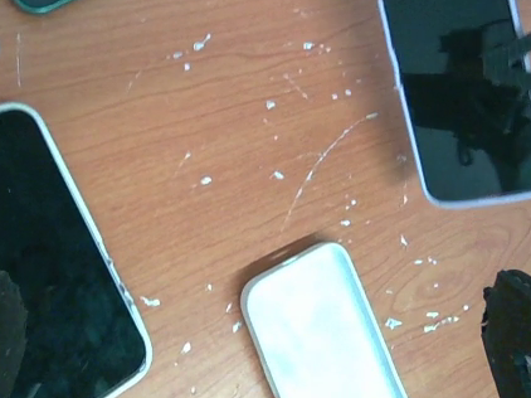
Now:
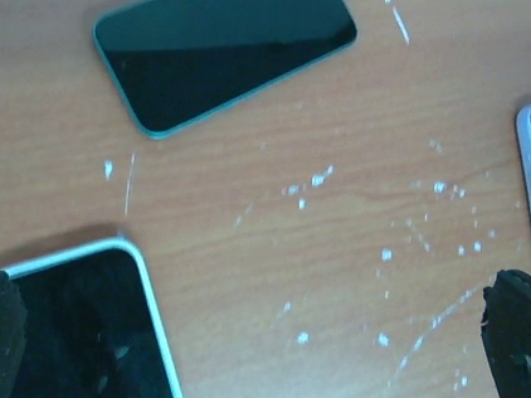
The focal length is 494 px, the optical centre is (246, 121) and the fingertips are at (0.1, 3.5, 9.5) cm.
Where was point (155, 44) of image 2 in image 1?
out of view
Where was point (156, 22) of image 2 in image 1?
out of view
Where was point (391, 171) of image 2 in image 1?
[264, 35]
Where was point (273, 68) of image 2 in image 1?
out of view
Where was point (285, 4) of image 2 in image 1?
out of view
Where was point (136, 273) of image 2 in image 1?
[38, 132]
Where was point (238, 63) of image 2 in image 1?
out of view
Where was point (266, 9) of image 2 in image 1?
out of view
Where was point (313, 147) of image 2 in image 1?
[190, 18]
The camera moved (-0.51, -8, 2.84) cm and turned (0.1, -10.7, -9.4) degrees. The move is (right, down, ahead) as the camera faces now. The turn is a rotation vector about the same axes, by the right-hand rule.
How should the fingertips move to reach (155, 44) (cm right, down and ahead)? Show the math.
In image 1: out of view, so can't triangulate
Depth ~ 26.2 cm
Right of the camera = (x - centre x) * depth / focal length = (155 - 246) * 26.2 / 494 = -4.8 cm
Down from the camera = (y - centre y) * depth / focal length = (44 - 121) * 26.2 / 494 = -4.1 cm
Offset = (right, down, depth) - fingertips = (-4.8, -4.1, 26.2) - (0.1, 3.5, 9.5) = (-4.9, -7.6, 16.7) cm
Between the fingers? no
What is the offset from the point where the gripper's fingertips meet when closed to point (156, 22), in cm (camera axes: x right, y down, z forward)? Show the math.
In image 1: out of view, so can't triangulate
Depth ~ 26.5 cm
Right of the camera = (x - centre x) * depth / focal length = (156 - 246) * 26.5 / 494 = -4.8 cm
Down from the camera = (y - centre y) * depth / focal length = (22 - 121) * 26.5 / 494 = -5.3 cm
Offset = (right, down, depth) - fingertips = (-4.8, -5.3, 26.5) - (0.1, 3.5, 9.5) = (-4.9, -8.8, 17.0) cm
Between the fingers? no
